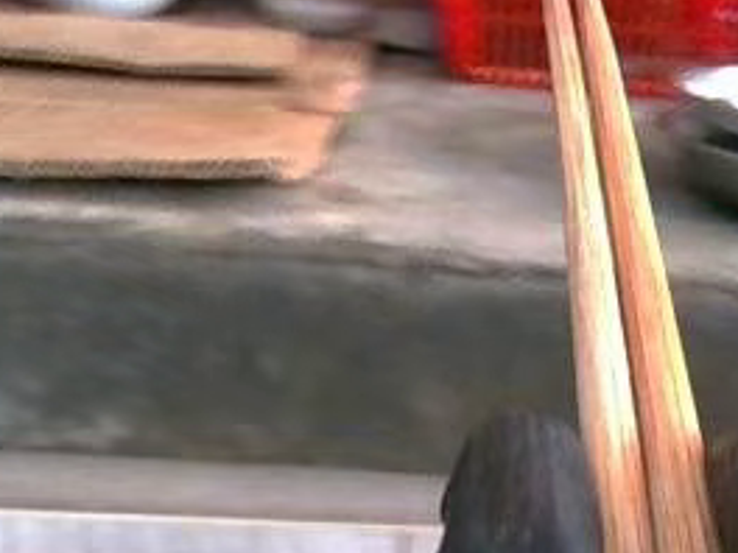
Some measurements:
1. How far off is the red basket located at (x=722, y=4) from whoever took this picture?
0.651 metres
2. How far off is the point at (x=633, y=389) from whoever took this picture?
0.107 metres
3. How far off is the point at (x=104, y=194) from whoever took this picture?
0.400 metres
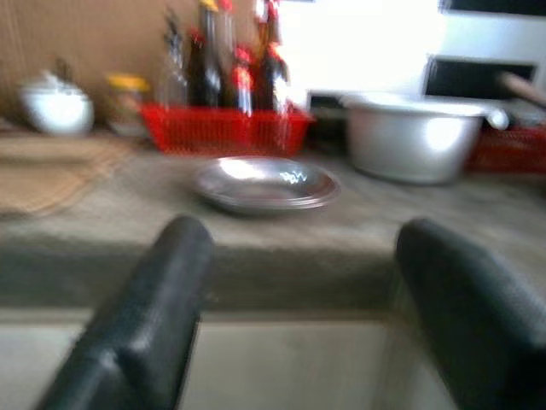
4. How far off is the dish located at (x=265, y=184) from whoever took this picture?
0.496 metres
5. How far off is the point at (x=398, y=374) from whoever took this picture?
0.395 metres
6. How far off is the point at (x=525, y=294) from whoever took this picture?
0.062 metres
